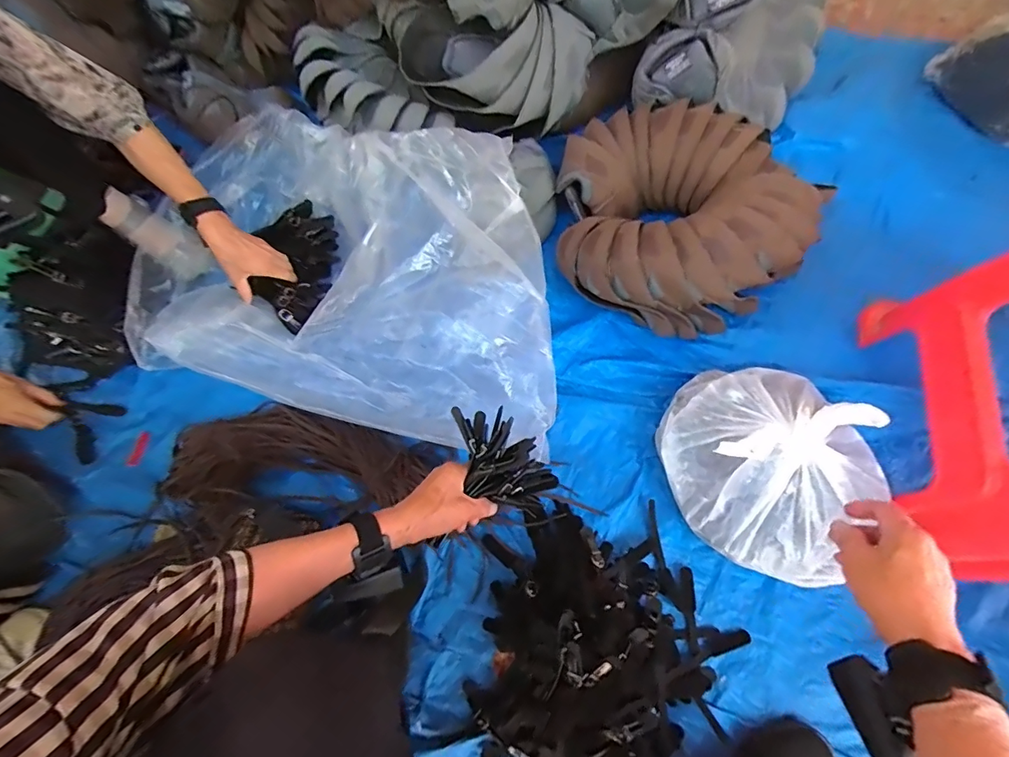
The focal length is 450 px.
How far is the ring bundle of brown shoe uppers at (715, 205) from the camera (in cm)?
71.9
